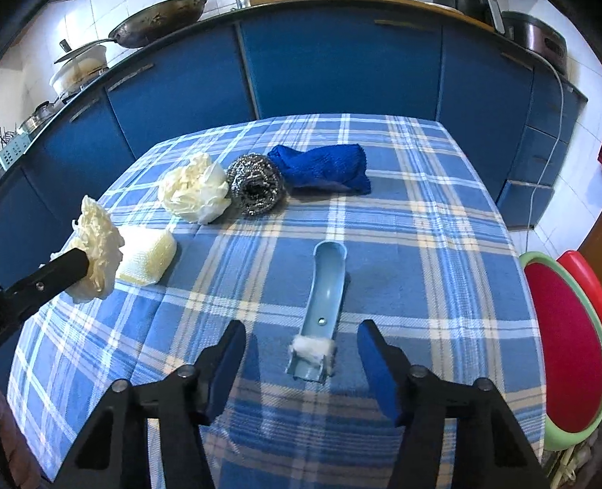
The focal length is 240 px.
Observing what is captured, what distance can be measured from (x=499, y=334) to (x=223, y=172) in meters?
0.234

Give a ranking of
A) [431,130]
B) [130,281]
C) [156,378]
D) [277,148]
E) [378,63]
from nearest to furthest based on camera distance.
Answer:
1. [156,378]
2. [130,281]
3. [277,148]
4. [431,130]
5. [378,63]

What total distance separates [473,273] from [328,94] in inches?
20.29

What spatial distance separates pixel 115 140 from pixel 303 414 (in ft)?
2.524

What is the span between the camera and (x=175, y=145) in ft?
1.247

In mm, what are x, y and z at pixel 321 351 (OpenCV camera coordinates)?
(11, 55, 115)

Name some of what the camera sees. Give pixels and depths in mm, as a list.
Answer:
- pale yellow rectangular sponge (147,262): 154 mm
- bundled dark blue cloth (322,168): 182 mm

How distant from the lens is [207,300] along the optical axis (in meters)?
0.150

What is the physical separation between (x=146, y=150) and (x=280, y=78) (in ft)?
1.357

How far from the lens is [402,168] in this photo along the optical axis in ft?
0.732

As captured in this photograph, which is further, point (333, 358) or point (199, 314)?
point (199, 314)

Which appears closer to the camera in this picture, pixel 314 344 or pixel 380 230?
pixel 314 344

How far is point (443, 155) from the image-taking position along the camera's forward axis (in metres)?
0.236

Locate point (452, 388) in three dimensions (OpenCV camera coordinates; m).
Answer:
(0.053, 0.048, 0.060)

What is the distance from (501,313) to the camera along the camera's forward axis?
112 mm

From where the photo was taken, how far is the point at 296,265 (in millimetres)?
160

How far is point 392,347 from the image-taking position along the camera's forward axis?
86 mm

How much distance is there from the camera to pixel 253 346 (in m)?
0.126
